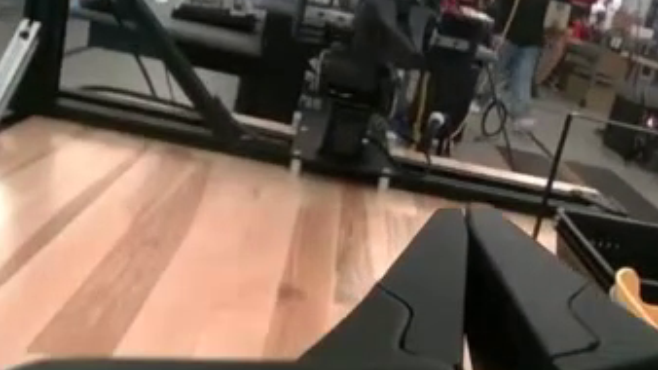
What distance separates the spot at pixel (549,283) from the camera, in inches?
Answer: Close to 2.9 inches.
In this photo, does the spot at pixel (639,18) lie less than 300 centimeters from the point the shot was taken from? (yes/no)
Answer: no
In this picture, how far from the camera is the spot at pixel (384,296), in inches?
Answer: Around 2.8 inches.
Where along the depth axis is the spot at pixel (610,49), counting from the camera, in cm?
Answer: Approximately 498.8 centimeters.
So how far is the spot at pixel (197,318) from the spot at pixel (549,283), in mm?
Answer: Roughly 411 millimeters in a straight line.
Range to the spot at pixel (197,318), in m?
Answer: 0.460 meters or so.
